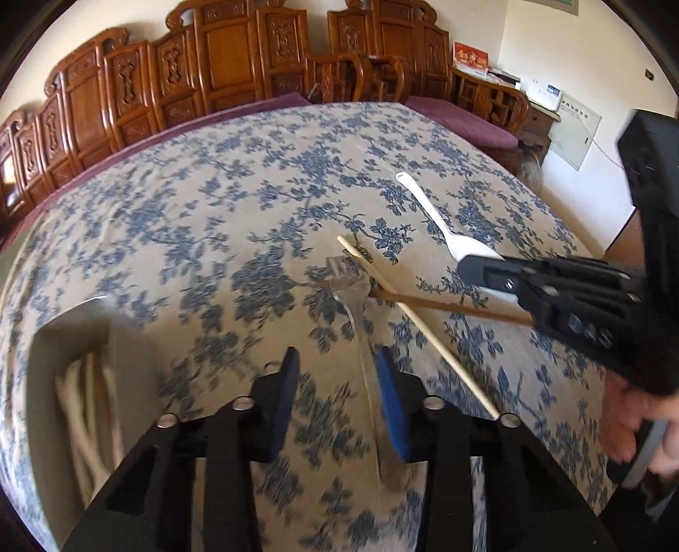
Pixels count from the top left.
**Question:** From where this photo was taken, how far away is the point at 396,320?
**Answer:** 0.182 metres

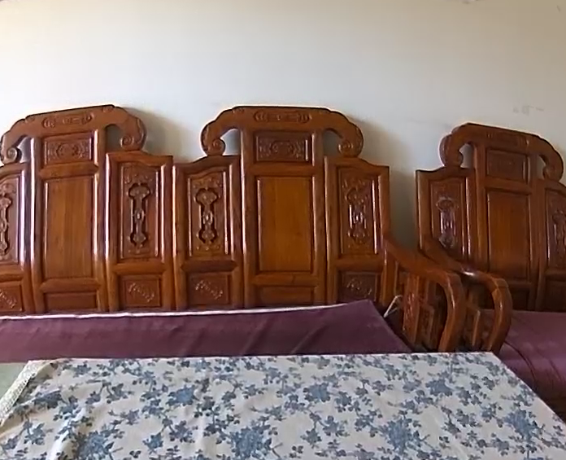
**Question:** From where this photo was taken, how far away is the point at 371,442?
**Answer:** 0.680 metres

